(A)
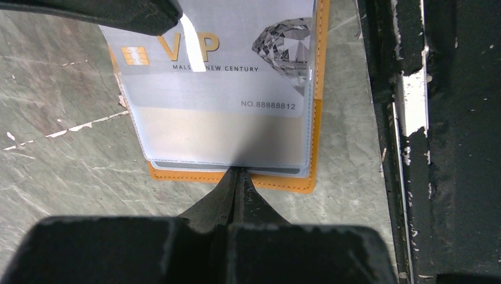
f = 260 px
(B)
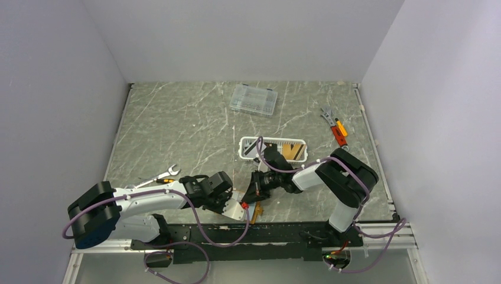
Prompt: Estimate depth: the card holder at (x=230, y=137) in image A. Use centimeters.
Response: 13.0 cm.

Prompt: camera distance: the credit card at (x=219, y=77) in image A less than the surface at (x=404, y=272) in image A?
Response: Yes.

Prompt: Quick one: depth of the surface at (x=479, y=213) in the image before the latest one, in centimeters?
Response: 12.9 cm.

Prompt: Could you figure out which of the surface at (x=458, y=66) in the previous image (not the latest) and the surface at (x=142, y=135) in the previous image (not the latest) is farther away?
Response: The surface at (x=142, y=135) in the previous image (not the latest).

